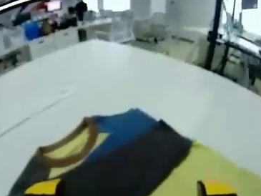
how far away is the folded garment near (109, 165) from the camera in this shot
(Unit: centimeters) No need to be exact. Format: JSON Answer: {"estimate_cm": 23}
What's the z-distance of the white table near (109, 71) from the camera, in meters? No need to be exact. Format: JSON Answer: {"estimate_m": 0.54}
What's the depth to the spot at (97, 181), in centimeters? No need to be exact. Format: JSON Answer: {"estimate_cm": 20}
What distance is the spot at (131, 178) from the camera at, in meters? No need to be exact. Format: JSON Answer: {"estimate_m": 0.21}
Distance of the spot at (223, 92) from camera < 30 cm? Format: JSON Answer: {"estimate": false}
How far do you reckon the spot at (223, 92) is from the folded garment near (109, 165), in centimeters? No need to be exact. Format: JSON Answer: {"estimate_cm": 41}
